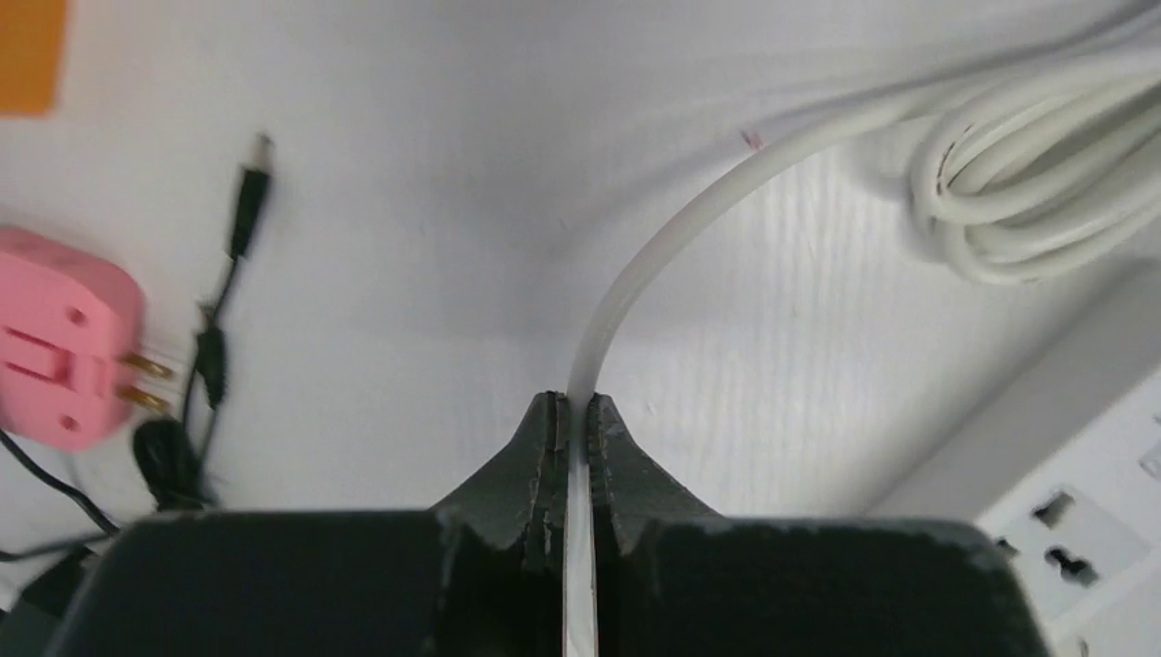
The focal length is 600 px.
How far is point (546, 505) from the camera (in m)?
0.080
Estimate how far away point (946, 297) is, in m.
0.164
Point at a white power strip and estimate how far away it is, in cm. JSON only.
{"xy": [1046, 471], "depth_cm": 15.9}
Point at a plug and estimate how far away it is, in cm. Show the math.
Location: (74, 366)
Endpoints: (86, 253), (86, 448)
Size in pixels = 448 - 253 = 195 px
Actual size ≈ 6.6 cm
Depth = focal length * actual size / size in pixels = 600 * 6.6 / 195 = 20.3 cm
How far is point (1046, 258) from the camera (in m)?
0.154
